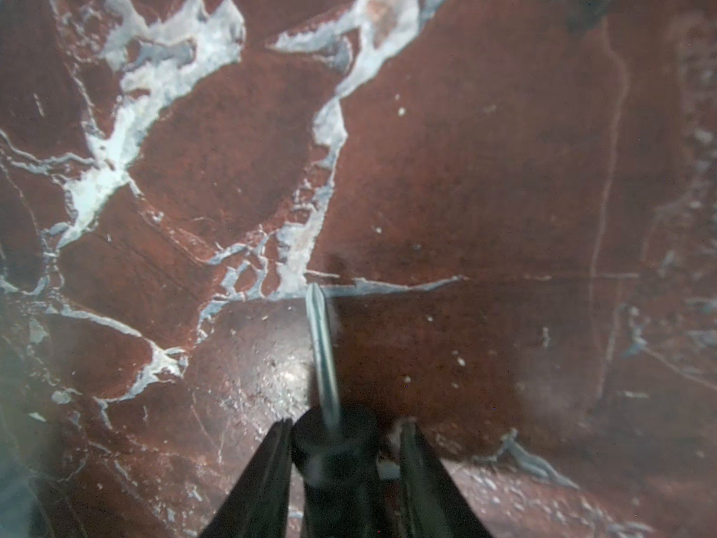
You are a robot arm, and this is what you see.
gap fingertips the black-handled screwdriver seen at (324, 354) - 1.1in
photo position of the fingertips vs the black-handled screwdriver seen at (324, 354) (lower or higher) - lower
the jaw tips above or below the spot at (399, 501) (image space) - above
